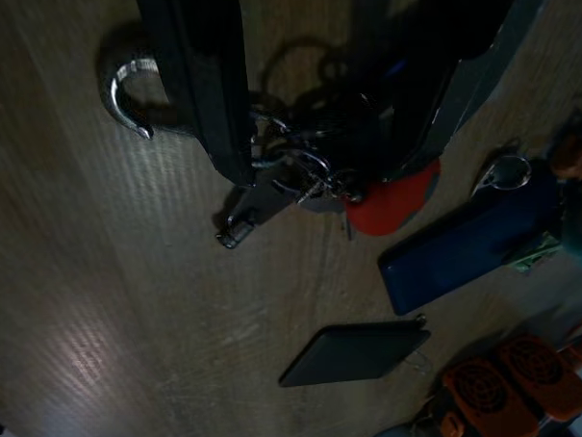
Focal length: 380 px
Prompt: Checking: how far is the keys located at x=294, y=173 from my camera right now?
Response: Around 5.4 inches

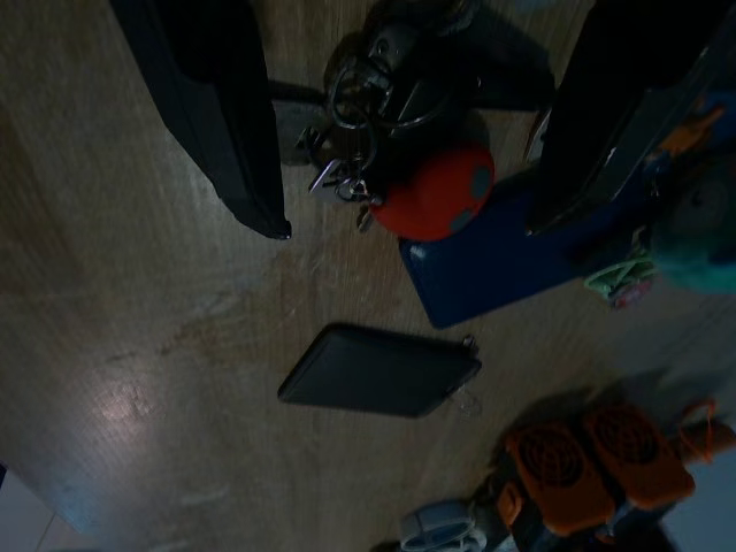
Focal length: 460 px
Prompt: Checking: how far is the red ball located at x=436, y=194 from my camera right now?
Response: Around 6.2 inches

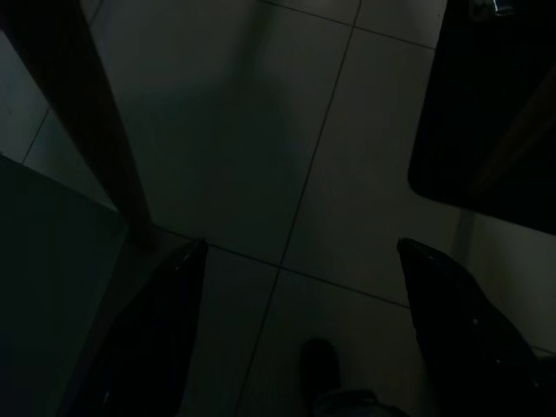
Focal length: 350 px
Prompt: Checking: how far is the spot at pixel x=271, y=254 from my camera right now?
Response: Around 26.3 inches

